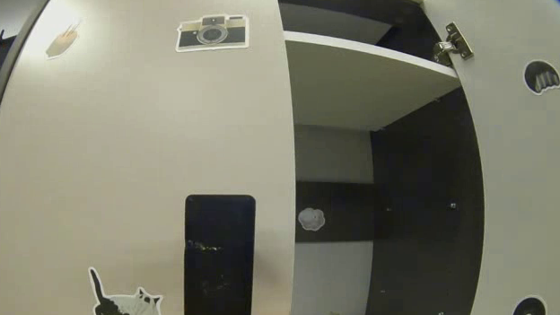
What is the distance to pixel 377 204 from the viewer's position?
0.540 meters

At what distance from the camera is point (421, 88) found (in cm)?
33.1

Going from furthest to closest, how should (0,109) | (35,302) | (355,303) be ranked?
1. (355,303)
2. (0,109)
3. (35,302)

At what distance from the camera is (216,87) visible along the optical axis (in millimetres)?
180

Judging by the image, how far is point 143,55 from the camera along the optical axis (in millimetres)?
182

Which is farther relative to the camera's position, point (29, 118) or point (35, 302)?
point (29, 118)

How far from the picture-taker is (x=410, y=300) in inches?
14.78

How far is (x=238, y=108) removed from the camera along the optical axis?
0.579 feet

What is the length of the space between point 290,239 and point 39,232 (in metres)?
0.166

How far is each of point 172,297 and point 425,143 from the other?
408mm

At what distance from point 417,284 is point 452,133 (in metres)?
0.255

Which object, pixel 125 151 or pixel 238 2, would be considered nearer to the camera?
pixel 125 151

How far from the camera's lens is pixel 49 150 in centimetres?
15.1

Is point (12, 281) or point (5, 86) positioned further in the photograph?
point (5, 86)

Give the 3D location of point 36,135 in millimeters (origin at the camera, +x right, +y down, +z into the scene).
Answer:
(-170, -28, 152)

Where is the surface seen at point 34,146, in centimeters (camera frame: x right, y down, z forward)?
(-17.0, -1.8, 15.0)

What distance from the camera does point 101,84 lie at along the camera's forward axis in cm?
17.1

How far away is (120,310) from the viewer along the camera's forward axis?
0.425ft

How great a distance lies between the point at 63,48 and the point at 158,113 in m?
0.125

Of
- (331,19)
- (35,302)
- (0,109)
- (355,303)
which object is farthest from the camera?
(355,303)

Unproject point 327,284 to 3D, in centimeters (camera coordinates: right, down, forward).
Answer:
(10.2, 27.0, 49.8)

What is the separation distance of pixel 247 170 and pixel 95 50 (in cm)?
16.3

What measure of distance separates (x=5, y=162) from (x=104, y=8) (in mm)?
176
